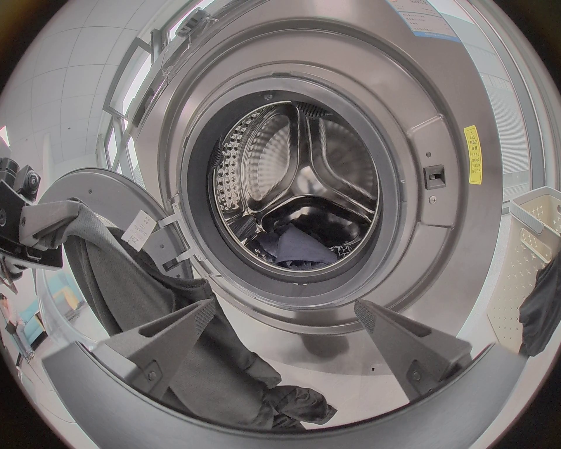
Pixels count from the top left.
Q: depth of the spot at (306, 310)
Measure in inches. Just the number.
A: 8.9
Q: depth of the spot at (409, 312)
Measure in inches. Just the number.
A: 5.8
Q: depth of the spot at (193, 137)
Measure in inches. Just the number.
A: 7.0
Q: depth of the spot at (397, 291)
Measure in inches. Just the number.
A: 6.1
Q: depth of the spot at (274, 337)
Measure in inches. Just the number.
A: 11.4
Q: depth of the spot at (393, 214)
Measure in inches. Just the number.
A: 4.9
